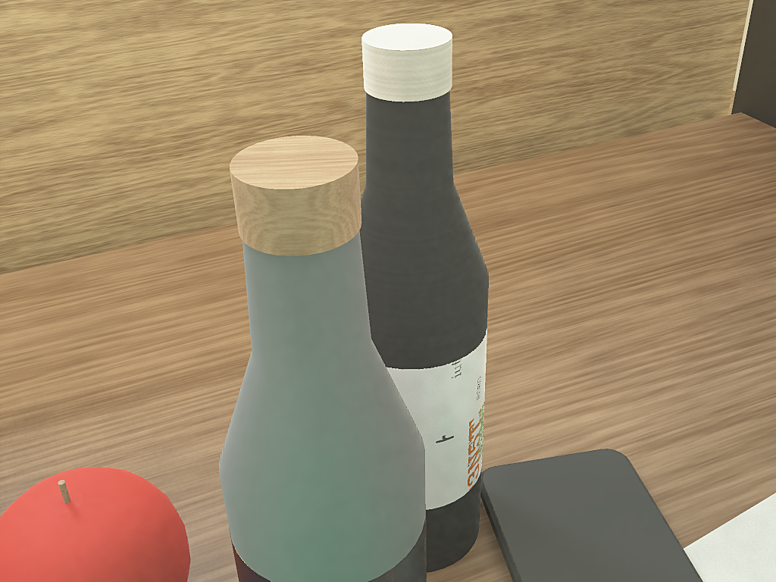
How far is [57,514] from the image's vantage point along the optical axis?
0.325 m

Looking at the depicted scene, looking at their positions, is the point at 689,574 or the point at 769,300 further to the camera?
the point at 769,300

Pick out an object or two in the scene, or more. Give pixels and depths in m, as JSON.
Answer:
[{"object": "bottle", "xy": [315, 386], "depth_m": 0.219}]

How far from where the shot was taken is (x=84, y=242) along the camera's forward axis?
2.190 feet

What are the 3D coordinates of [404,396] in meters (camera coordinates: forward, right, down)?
(0.332, 0.006, 0.040)

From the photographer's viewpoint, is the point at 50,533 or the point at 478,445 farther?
the point at 478,445

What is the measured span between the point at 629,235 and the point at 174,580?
0.425 metres

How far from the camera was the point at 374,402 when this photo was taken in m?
0.228

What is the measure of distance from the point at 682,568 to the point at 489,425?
127mm

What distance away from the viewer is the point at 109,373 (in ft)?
1.692

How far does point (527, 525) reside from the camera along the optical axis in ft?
1.299

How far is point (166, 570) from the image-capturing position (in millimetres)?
333

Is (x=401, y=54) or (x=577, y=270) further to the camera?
(x=577, y=270)

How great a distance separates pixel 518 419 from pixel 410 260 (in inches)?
7.60

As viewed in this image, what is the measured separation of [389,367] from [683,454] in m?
0.200

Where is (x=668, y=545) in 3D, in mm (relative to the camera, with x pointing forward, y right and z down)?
(384, 124, 113)

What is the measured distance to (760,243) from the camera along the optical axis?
0.621 meters

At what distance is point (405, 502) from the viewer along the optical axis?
238 millimetres
